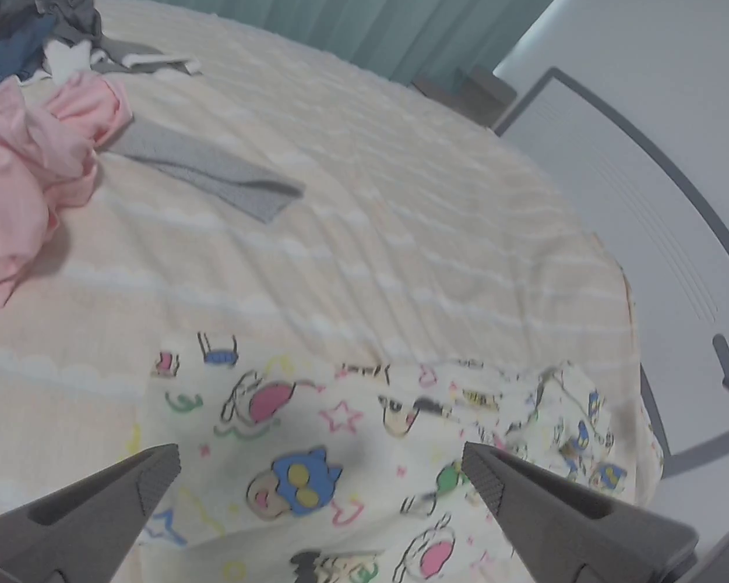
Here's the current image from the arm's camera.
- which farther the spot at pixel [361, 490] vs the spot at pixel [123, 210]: The spot at pixel [123, 210].
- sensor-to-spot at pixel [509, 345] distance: 15 in.
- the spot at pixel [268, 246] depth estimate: 10 in.
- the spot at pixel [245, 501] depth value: 5 in.
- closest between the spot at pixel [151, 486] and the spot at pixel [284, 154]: The spot at pixel [151, 486].
